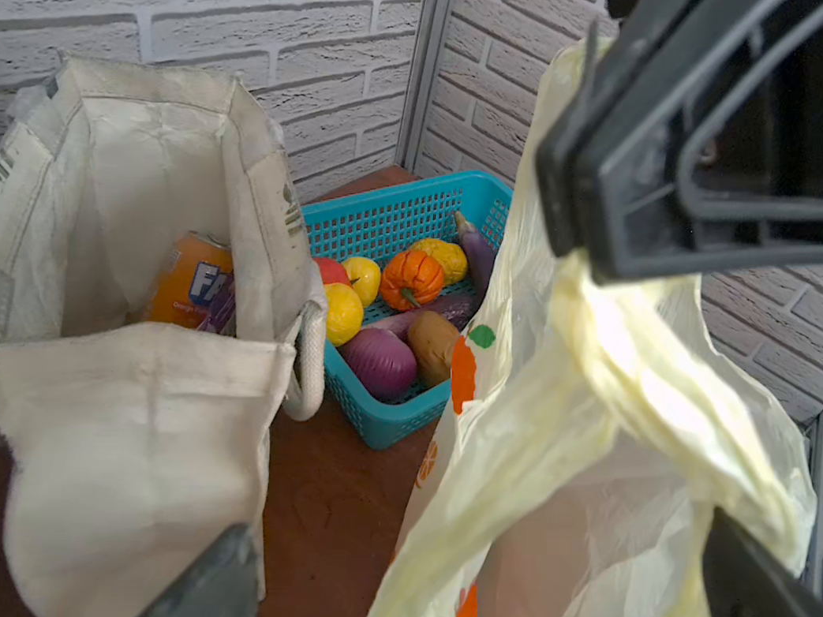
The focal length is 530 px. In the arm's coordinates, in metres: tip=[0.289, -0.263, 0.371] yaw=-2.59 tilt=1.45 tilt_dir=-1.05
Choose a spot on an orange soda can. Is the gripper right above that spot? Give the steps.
Orange soda can: at (199, 271)
Going straight down, the gripper lands at: (478, 548)
Offset right in the picture: about -0.194 m
Offset up in the picture: about 0.326 m
Picture right, in the arm's axes = (cos(yaw), sin(yaw)) = (cos(-2.59), sin(-2.59)) = (-0.852, -0.524)
Picture up, in the arm's axes = (-sin(yaw), cos(yaw)) = (0.524, -0.852)
Move = offset right * picture right + offset up * picture up = -0.194 * (-0.852, -0.524) + 0.326 * (0.524, -0.852) = (0.336, -0.176) m
Target = tip + move = (0.289, -0.263) + (0.336, -0.176) = (0.625, -0.439) m
Length of the move = sqrt(0.336^2 + (-0.176)^2) = 0.379 m
Lined up (within 0.02 m)? 0.379 >= 0.02, so no
